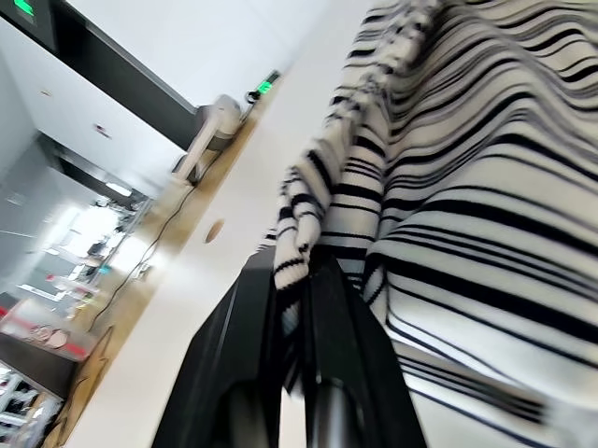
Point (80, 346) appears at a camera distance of 611 mm.
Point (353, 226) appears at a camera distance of 93 mm.
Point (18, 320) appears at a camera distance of 557 mm.
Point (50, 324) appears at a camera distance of 590 mm.
